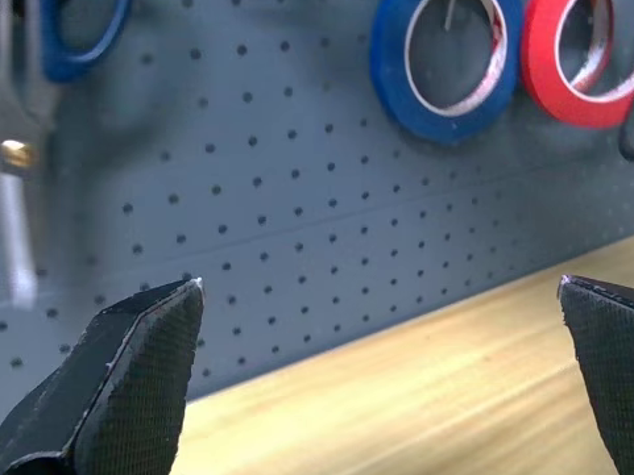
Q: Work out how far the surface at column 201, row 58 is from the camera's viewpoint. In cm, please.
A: Around 27.4 centimetres.
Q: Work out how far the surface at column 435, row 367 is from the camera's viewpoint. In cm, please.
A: The depth is 36.1 centimetres.
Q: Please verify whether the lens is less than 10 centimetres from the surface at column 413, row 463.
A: No.
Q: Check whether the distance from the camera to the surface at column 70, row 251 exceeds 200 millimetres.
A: Yes.
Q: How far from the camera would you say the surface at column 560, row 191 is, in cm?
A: Close to 44.0 centimetres.
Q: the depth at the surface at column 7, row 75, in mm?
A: I'd estimate 211 millimetres.
